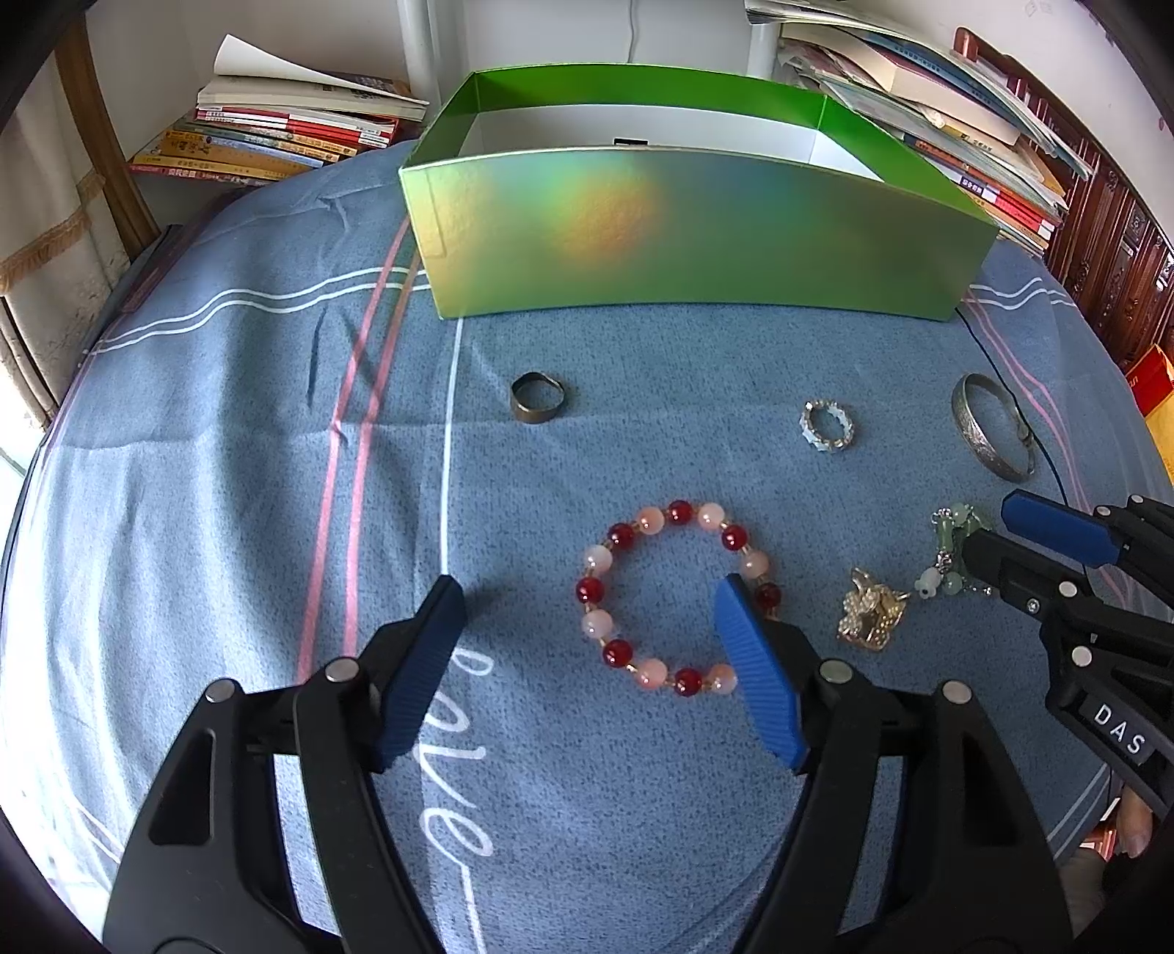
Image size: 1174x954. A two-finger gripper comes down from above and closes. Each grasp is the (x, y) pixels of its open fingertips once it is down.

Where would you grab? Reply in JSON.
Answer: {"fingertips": [[828, 543], [875, 687]]}

